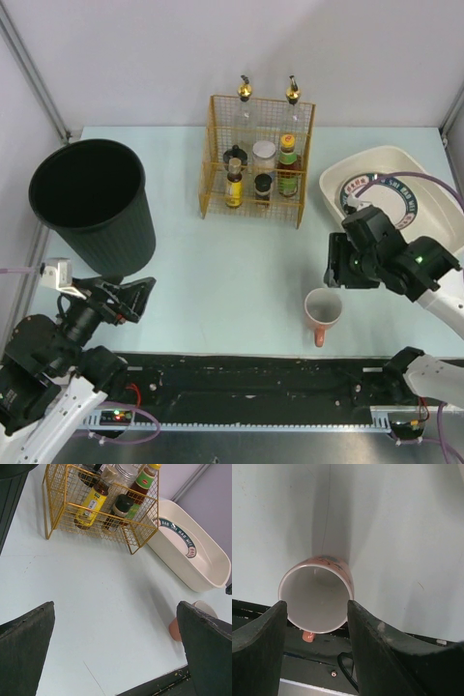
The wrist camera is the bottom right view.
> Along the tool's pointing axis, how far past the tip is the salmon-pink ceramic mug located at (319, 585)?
115 mm
